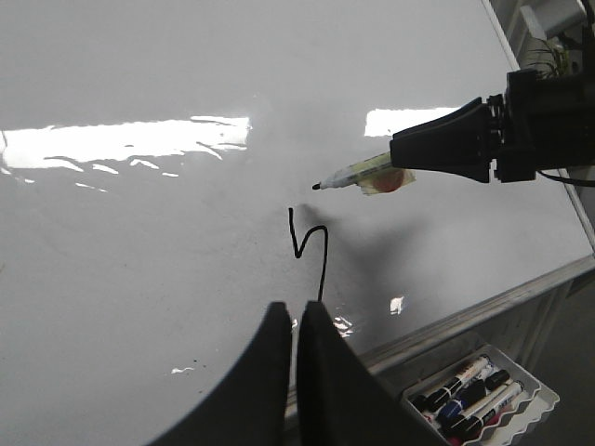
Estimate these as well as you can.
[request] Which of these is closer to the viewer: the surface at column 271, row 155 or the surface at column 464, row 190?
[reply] The surface at column 271, row 155
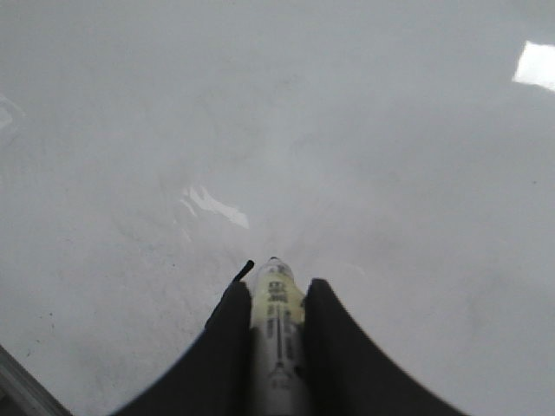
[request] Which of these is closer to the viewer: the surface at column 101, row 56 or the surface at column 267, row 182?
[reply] The surface at column 267, row 182
